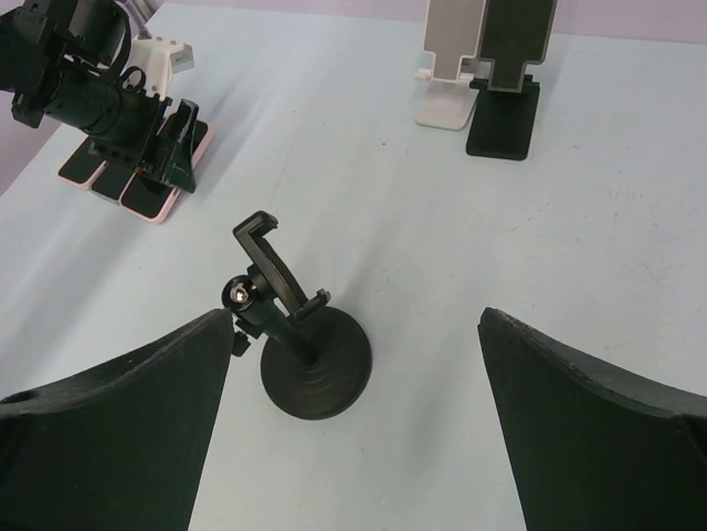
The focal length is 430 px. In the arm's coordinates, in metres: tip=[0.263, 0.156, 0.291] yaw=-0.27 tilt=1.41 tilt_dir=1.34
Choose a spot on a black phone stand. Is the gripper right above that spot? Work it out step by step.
Black phone stand: pixel (317, 358)
Spot straight below the gripper: (428, 438)
Offset right in the picture ≈ -0.100 m
Offset up in the picture ≈ 0.073 m
Picture right, in the arm's axes = (cos(yaw), sin(yaw)) = (cos(-0.27), sin(-0.27)) = (0.964, -0.267)
Picture up, in the arm's axes = (-sin(yaw), cos(yaw)) = (0.267, 0.964)
Move = offset right × picture right + offset up × picture up = -0.100 × (0.964, -0.267) + 0.073 × (0.267, 0.964) = (-0.077, 0.097) m
Goal = tip + move = (0.263, 0.156) + (-0.077, 0.097) = (0.186, 0.253) m
Length of the move = √((-0.077)² + 0.097²) = 0.124 m
Lined up (within 0.02 m)? 0.124 ≥ 0.02, so no
